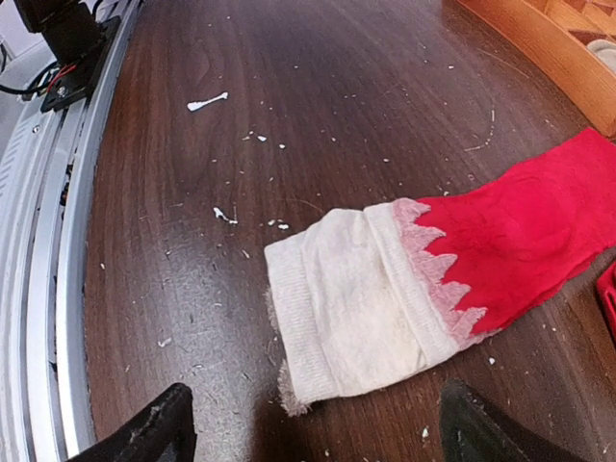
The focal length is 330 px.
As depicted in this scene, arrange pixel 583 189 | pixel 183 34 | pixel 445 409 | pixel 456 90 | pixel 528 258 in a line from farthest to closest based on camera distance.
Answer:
1. pixel 183 34
2. pixel 456 90
3. pixel 583 189
4. pixel 528 258
5. pixel 445 409

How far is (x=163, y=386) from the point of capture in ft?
0.430

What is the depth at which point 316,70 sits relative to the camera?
0.231 m

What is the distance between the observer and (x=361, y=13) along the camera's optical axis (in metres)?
0.279

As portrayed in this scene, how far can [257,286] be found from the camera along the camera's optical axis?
153mm

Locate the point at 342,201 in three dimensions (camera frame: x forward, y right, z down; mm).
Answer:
(173, 16, -14)

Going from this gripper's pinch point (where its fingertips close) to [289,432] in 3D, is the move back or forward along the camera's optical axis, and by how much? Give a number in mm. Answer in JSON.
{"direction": "forward", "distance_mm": 28}

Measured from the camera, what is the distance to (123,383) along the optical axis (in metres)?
0.132

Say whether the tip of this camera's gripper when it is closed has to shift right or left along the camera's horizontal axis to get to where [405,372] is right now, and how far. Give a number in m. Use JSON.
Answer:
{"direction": "right", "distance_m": 0.035}

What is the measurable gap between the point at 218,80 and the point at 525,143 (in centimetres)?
23.4

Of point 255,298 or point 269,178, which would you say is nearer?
point 255,298

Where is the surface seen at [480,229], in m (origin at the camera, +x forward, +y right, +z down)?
(0.139, 0.078, 0.000)

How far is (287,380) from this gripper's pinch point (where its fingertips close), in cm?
4.1

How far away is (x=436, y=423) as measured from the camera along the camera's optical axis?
117mm

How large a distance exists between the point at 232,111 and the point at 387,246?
14.7 centimetres

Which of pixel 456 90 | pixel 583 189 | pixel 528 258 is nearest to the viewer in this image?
pixel 528 258

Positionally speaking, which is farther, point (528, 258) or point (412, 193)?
point (412, 193)

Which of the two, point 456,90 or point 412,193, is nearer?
point 412,193

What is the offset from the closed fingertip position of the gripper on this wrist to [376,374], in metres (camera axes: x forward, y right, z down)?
(0.027, 0.024, 0.003)

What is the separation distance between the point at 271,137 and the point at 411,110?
9.5cm

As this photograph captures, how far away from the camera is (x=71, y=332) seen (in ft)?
0.482

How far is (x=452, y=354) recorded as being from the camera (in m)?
0.118

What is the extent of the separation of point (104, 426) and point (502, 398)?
19.2 centimetres

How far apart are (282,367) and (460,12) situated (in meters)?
0.377

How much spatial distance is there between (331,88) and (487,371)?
0.202 m

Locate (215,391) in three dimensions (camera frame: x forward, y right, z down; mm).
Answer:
(130, -44, 73)

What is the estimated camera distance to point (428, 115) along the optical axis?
201mm
